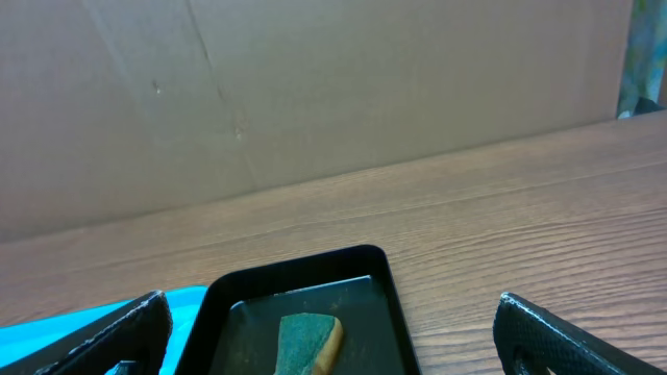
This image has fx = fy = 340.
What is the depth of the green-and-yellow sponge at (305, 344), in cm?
28.9
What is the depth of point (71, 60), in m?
0.532
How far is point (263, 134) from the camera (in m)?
0.594
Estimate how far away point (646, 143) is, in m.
0.489
